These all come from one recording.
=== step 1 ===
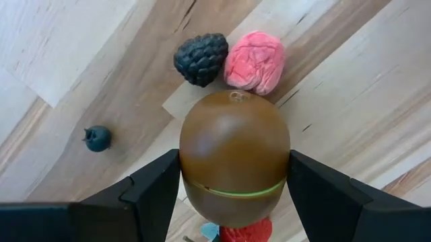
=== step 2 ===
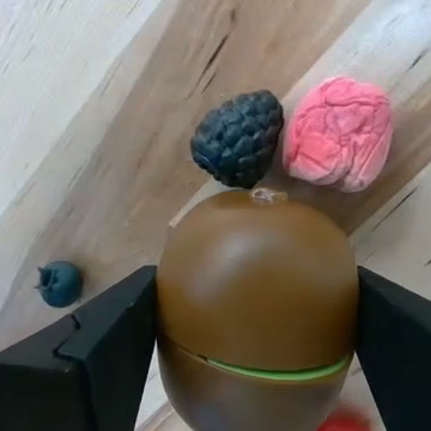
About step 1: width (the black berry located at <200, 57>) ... 3 cm.
